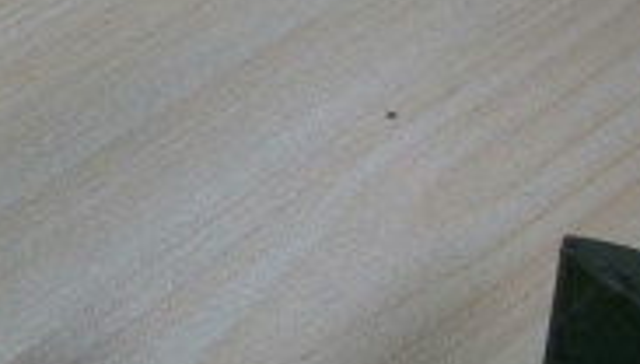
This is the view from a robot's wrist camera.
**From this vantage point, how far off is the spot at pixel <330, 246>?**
4.9 in.

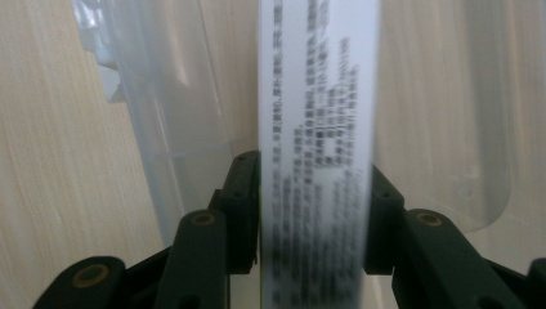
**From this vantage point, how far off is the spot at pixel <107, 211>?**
7.5 in.

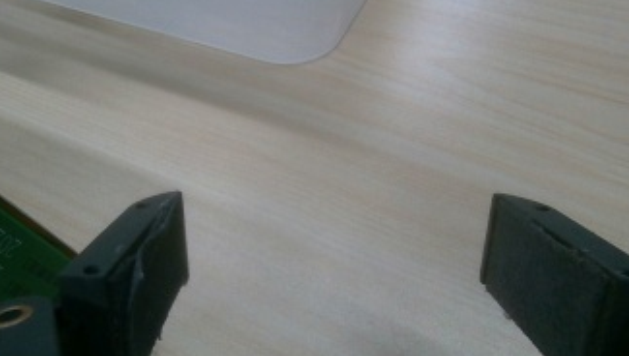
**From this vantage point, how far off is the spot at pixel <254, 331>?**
5.5 in.

